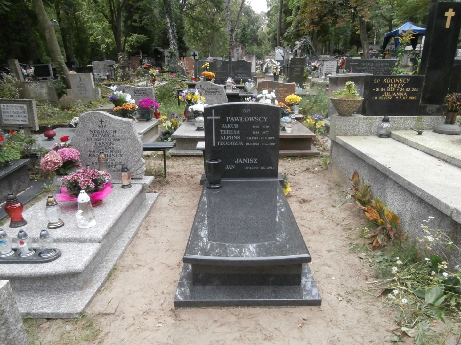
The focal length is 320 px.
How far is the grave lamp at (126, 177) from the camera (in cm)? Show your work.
Endpoints: (125, 164), (126, 188)
Physical size ~ 27.1 cm
Apparent size = sqrt((126 - 125)**2 + (188 - 164)**2) = 24 px
Depth = focal length * physical size / apparent size = 320 * 27.1 / 24 = 361.3 cm
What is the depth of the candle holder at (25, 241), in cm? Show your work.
Endpoints: (20, 229), (27, 256)
Physical size ~ 20.2 cm
Apparent size = sqrt((27 - 20)**2 + (256 - 229)**2) = 28 px
Depth = focal length * physical size / apparent size = 320 * 20.2 / 28 = 230.9 cm
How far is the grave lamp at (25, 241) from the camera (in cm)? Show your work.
Endpoints: (21, 229), (27, 256)
Physical size ~ 20.3 cm
Apparent size = sqrt((27 - 21)**2 + (256 - 229)**2) = 28 px
Depth = focal length * physical size / apparent size = 320 * 20.3 / 28 = 232.0 cm
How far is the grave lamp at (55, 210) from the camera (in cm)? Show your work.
Endpoints: (50, 195), (56, 228)
Physical size ~ 26.5 cm
Apparent size = sqrt((56 - 50)**2 + (228 - 195)**2) = 34 px
Depth = focal length * physical size / apparent size = 320 * 26.5 / 34 = 249.4 cm
